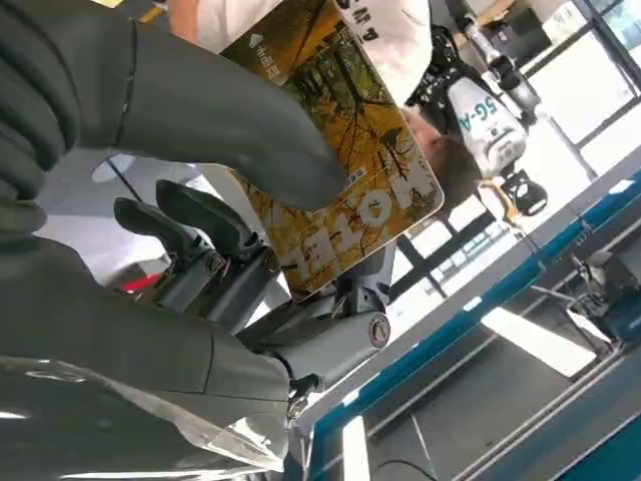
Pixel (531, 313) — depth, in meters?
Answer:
About 3.577 m
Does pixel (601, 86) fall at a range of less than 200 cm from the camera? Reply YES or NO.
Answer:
NO
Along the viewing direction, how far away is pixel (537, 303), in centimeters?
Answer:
About 362.6 cm
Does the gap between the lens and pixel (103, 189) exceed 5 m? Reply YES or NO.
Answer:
NO
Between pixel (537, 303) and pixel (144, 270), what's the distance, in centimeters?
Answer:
About 417.4 cm
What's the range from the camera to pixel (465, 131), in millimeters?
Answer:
About 1852 mm
